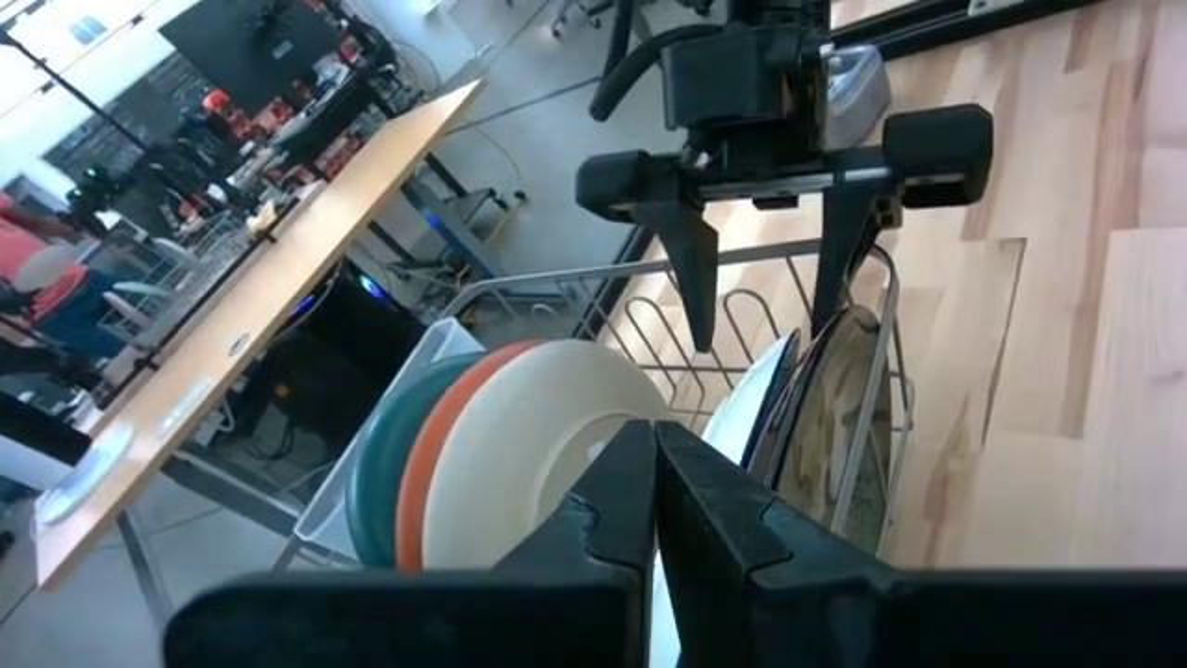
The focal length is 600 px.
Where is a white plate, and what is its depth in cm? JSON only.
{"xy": [559, 399], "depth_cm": 31.2}
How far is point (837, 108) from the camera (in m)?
0.553
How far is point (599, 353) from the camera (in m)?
0.338
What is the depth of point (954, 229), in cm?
44.8
